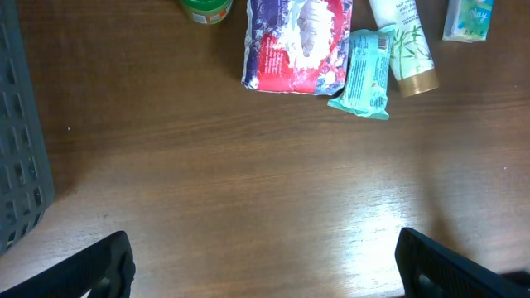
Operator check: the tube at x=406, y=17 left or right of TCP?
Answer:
Right
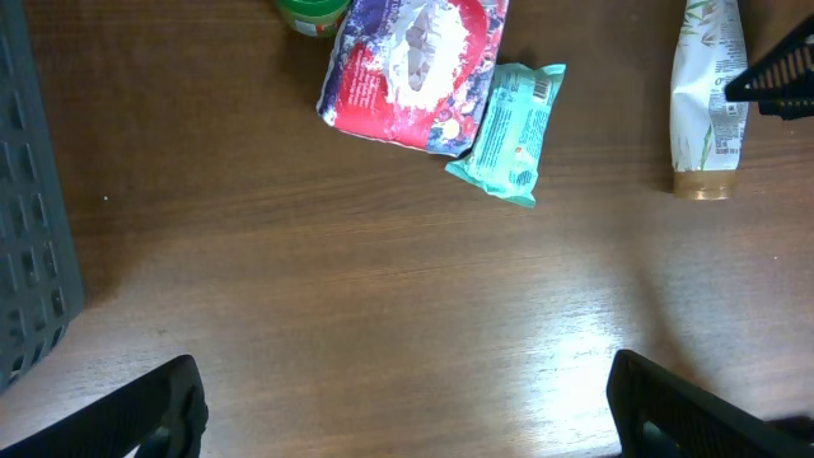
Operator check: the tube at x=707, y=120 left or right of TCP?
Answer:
Right
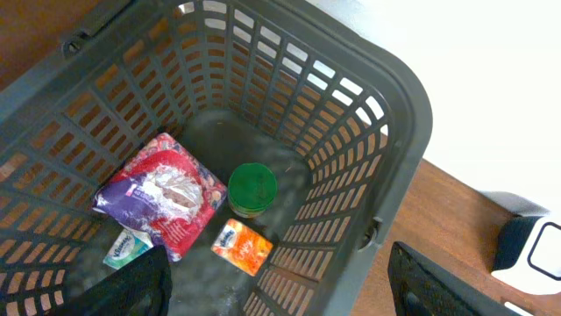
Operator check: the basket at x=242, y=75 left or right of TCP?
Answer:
Left
